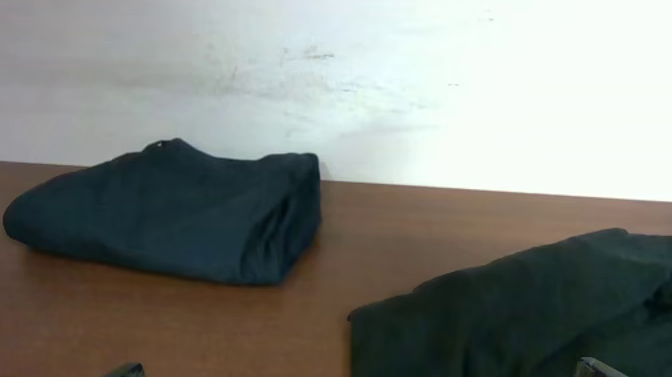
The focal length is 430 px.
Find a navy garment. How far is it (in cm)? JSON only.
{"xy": [174, 211], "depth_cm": 42.3}
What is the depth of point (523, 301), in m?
0.38
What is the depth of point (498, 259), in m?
0.47
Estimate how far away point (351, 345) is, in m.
0.34
